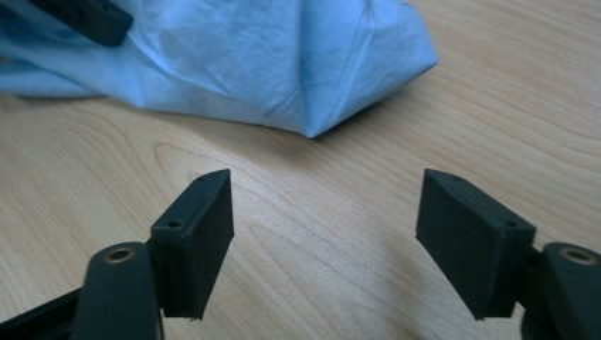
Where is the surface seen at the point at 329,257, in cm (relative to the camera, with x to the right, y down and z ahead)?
(1.2, 3.4, 12.1)

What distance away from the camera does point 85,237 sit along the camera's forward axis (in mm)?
130

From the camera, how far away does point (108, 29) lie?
150 millimetres

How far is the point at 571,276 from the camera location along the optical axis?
0.06m

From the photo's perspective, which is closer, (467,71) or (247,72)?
(247,72)

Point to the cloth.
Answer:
(319,63)

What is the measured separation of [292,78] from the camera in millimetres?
130

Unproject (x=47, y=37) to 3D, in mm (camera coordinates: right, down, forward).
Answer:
(-134, -70, 162)

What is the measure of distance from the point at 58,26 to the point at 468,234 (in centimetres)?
20.6

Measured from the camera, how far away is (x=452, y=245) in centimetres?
8.0

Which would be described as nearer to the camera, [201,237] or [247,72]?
[201,237]

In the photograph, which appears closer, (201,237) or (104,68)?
(201,237)

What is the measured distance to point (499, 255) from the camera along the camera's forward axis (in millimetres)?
65

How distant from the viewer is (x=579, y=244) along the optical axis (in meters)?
0.12

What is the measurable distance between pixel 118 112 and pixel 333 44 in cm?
12.1

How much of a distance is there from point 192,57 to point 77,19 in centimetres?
6.1

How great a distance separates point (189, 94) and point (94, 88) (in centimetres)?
6.1

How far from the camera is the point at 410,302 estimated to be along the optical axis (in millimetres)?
111
